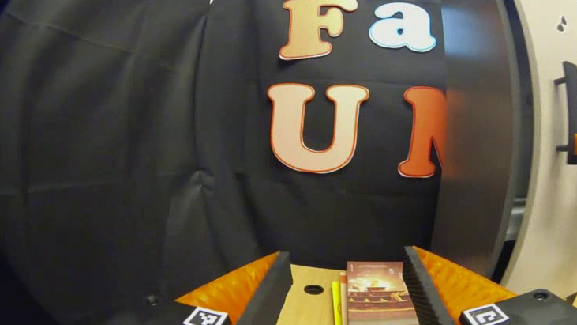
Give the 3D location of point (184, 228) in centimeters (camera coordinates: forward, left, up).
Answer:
(76.0, 35.2, -24.9)

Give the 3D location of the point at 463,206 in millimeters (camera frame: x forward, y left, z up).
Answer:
(399, -333, -109)

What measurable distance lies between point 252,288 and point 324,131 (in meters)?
0.66

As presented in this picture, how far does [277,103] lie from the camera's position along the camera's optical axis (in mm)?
779

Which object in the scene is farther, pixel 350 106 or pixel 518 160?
pixel 350 106

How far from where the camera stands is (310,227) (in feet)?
2.66

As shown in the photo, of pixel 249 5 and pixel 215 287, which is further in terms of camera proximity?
pixel 249 5

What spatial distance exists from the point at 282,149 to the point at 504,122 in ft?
2.05

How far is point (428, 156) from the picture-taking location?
640mm

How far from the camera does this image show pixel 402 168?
2.201 feet

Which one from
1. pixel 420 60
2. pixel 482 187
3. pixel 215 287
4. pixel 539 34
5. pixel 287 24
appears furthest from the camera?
pixel 287 24

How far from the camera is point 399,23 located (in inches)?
25.33

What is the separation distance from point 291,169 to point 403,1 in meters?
0.77

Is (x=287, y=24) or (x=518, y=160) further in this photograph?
(x=287, y=24)

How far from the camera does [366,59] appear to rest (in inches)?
26.84

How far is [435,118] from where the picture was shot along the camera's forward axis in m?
0.62

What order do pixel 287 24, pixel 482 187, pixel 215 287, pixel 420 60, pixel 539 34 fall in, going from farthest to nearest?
pixel 287 24, pixel 420 60, pixel 482 187, pixel 539 34, pixel 215 287

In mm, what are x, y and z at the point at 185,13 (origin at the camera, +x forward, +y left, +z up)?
(693, 402, 563)

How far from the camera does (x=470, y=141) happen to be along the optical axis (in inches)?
15.25

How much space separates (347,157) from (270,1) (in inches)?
27.97

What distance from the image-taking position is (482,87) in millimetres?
320

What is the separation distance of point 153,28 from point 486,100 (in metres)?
0.87

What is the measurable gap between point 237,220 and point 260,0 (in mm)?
932
